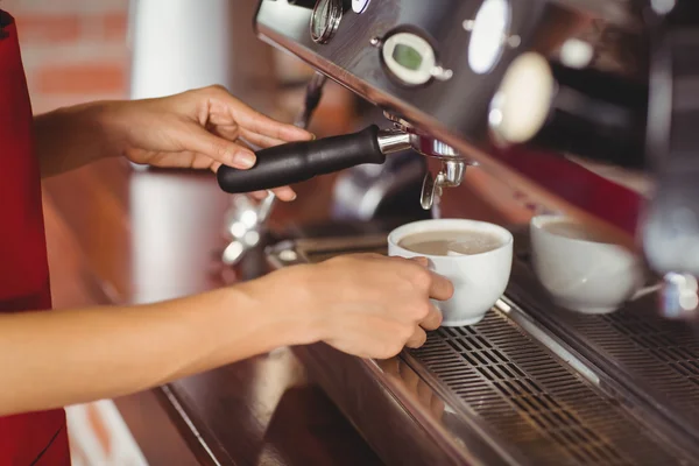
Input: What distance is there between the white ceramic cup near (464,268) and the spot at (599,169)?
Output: 26.9 centimetres
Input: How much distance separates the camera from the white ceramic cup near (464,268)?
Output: 108.6 centimetres
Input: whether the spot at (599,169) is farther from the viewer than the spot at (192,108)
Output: no
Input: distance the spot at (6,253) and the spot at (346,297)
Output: 29.5 centimetres
